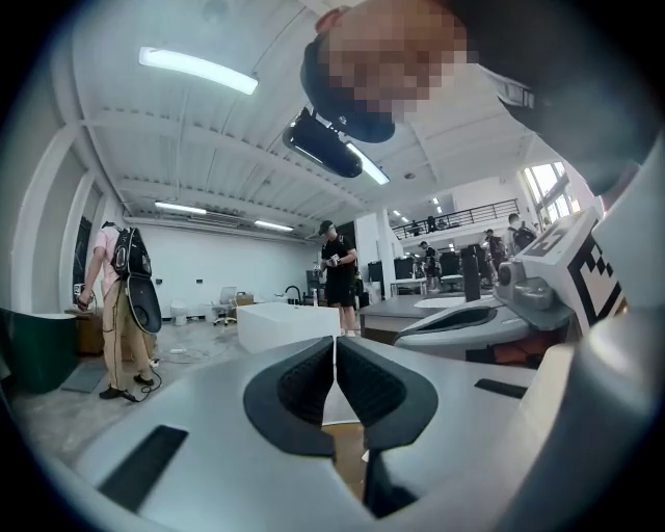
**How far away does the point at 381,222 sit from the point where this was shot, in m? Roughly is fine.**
4.0 m.

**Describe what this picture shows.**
A wide fisheye view from a gripper shows a large white room with strip lights on the ceiling, several people standing around, a railed upper level, and a person in a cap leaning in close to the camera.

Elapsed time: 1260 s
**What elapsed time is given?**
The elapsed time given is 1260 s.

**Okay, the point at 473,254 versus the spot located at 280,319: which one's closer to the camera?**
That's the point at 473,254.

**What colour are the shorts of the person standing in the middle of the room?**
The shorts are black.

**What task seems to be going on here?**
Handling or setting up gripper devices

